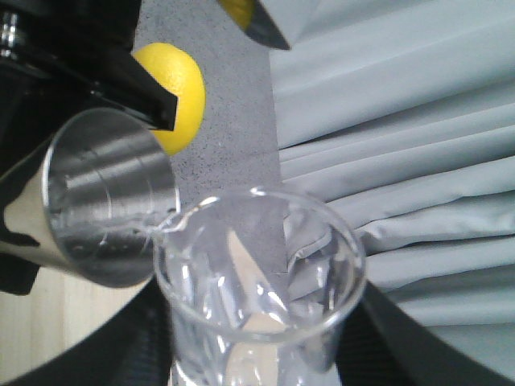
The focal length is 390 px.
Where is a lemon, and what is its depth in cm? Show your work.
Location: (172, 67)
Edges: (162, 42), (187, 144)
Apparent size = √((187 − 162)² + (144 − 42)²) = 105 px
Actual size ≈ 7.4 cm
Depth = focal length × actual size / apparent size = 390 × 7.4 / 105 = 27.5 cm
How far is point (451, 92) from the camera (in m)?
0.578
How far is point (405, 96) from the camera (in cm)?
58.9
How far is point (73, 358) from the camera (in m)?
0.069
